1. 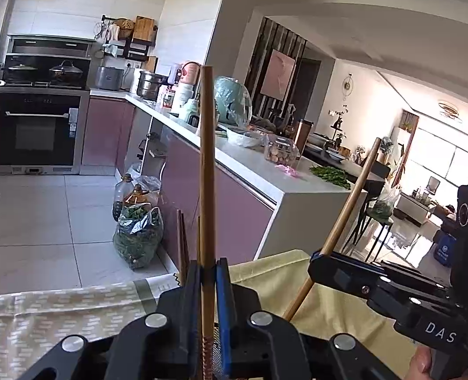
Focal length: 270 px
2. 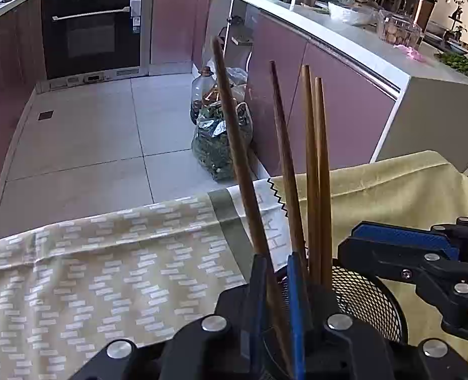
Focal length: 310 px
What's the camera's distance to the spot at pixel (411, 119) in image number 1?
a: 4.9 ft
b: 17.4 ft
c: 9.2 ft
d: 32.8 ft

b

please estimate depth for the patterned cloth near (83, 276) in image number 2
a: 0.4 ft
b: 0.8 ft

b

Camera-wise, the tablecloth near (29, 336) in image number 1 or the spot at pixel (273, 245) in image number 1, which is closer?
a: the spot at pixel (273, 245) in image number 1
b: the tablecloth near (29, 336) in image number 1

b

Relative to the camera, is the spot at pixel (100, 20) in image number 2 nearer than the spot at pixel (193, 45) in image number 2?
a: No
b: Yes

b

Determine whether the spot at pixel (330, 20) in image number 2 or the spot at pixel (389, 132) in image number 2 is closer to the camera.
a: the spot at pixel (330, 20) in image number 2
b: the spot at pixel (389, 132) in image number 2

b

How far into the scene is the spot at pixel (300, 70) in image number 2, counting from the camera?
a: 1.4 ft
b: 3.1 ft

b

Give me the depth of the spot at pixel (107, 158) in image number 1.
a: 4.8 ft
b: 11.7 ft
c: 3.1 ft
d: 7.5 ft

d

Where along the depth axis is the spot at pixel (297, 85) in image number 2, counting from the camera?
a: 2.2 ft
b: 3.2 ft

b

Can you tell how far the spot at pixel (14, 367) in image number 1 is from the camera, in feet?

0.6 ft

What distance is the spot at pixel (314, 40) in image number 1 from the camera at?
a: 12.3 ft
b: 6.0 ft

a

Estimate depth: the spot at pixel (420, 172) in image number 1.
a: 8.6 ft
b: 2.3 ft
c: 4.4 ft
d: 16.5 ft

d

